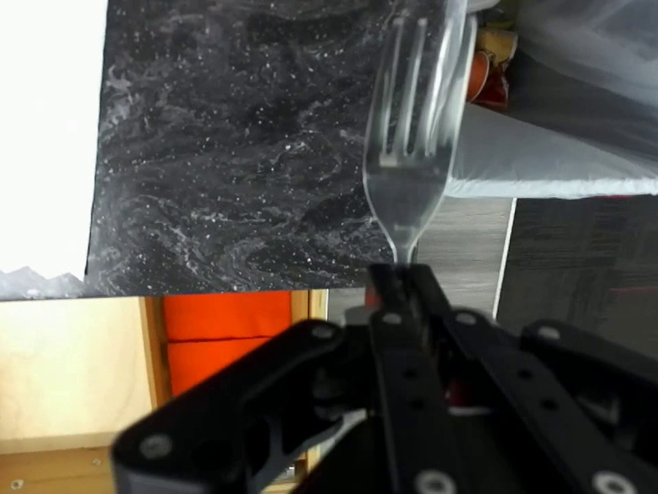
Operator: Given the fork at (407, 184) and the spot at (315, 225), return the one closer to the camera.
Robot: The fork at (407, 184).
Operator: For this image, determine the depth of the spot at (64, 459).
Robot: About 55.8 centimeters.
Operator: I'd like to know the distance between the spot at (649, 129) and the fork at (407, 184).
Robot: About 63.6 centimeters.
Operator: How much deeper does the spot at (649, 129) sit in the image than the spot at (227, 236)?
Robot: About 31.8 centimeters.
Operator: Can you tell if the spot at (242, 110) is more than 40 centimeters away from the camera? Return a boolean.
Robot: False
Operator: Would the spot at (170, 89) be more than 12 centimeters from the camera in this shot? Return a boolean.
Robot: True
